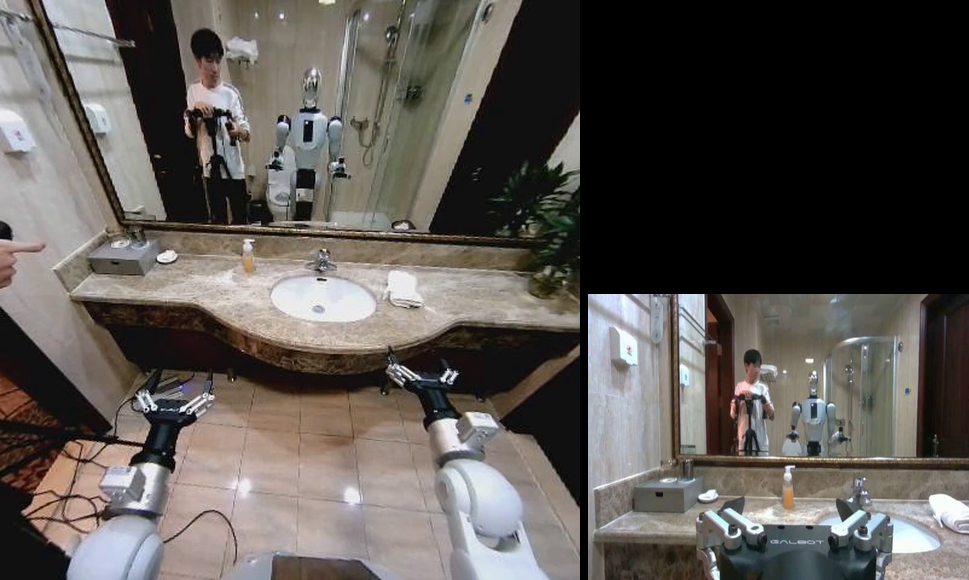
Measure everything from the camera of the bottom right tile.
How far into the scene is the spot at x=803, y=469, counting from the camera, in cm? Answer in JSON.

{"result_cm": 106.4}

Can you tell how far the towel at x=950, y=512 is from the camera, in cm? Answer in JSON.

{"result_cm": 76.4}

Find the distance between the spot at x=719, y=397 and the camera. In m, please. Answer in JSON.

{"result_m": 2.270}

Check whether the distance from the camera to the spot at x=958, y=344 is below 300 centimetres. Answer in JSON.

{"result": true}

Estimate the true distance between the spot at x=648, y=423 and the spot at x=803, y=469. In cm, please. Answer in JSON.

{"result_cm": 86.7}

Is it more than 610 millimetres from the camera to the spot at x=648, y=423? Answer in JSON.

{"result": true}

